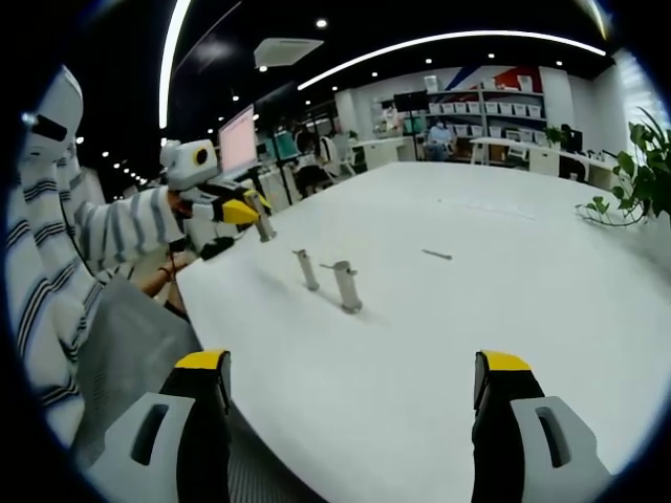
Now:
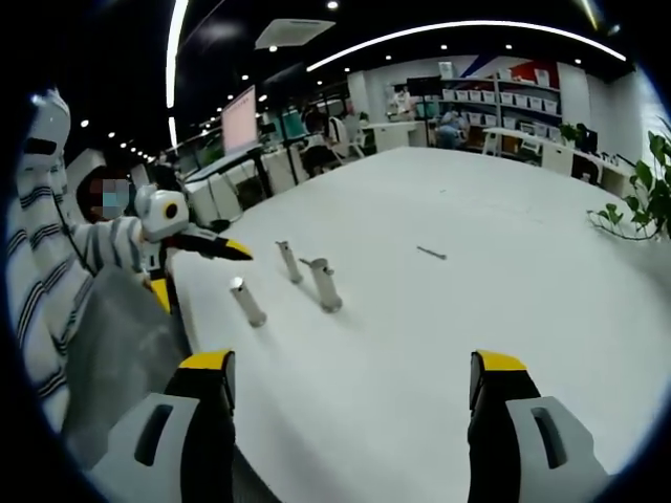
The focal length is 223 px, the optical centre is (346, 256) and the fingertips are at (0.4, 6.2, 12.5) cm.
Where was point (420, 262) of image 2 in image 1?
[427, 264]
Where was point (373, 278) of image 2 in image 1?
[388, 280]
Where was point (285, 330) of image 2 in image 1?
[306, 334]
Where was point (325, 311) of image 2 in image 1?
[346, 313]
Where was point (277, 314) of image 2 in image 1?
[296, 320]
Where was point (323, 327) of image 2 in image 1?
[344, 329]
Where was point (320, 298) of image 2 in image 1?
[341, 300]
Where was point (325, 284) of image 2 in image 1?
[347, 286]
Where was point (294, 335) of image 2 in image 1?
[317, 337]
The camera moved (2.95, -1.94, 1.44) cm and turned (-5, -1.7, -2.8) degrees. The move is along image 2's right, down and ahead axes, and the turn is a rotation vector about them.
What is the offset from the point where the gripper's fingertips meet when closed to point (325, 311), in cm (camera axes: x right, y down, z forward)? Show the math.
In image 1: (346, 313)
Lens distortion: small
Without the rotation = (346, 313) rotated by (5, 1.7, 2.8) degrees = (350, 293)
Parallax in x = 350 − 325 = 25 px
Pixels from centre = 350 − 346 = 4 px
Depth = (focal length × move right − pixels from centre × move ahead) / parallax = (223 × 2.95 − 4 × 1.44) / 25 = (657.85 − 5.76) / 25 = 652.09 / 25 = 26.1 cm
Right of the camera ≈ -2.5 cm
Down from the camera ≈ 6.7 cm
Offset = (right, down, depth) − fingertips = (-2.5, 6.7, 26.1) − (0.4, 6.2, 12.5) = (-2.9, 0.5, 13.6) cm
Between the fingers? no
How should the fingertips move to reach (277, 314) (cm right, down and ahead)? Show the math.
In image 1: (296, 320)
Lens distortion: too large to triangulate
Estimated depth ≈ 26.5 cm
Right of the camera ≈ -8.7 cm
Down from the camera ≈ 7.4 cm
Offset = (right, down, depth) − fingertips = (-8.7, 7.4, 26.5) − (0.4, 6.2, 12.5) = (-9.1, 1.2, 14.0) cm
Between the fingers? no
